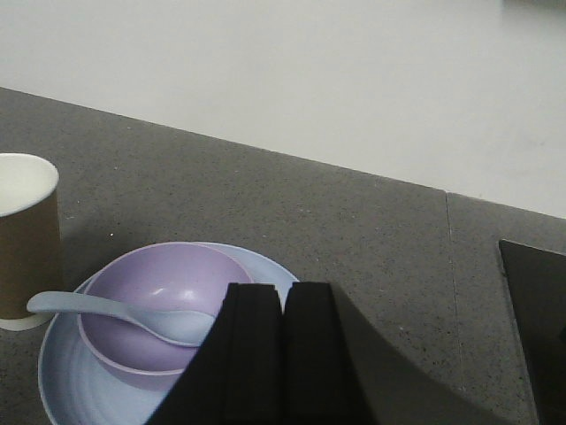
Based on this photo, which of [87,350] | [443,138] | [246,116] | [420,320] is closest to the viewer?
[87,350]

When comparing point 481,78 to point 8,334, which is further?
point 481,78

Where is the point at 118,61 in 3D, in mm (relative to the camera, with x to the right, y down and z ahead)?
(-264, -219, 702)

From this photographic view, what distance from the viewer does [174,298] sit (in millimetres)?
397

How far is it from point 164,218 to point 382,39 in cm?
36.3

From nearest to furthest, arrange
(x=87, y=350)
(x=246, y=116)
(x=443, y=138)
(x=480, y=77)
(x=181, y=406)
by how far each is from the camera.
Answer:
(x=181, y=406)
(x=87, y=350)
(x=480, y=77)
(x=443, y=138)
(x=246, y=116)

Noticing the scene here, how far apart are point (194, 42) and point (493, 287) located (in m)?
0.518

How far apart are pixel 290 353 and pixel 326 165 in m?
0.610

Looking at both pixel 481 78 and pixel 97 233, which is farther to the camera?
pixel 481 78

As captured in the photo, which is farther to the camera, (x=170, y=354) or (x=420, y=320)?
(x=420, y=320)

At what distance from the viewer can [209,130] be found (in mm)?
718

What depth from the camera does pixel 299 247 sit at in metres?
0.511

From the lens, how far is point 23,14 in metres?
0.705

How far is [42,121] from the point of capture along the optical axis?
2.291 feet

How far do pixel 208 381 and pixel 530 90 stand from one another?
24.26 inches

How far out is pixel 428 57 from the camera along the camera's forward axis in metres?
0.579

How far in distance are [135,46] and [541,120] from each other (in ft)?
1.930

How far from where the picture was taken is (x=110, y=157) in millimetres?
631

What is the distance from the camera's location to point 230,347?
85mm

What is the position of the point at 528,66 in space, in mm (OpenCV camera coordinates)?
(304, -166, 556)

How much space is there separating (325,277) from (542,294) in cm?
24.2

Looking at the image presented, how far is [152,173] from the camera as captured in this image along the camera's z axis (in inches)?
23.87

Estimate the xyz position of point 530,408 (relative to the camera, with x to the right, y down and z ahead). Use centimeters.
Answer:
(20.8, 17.7, 37.7)
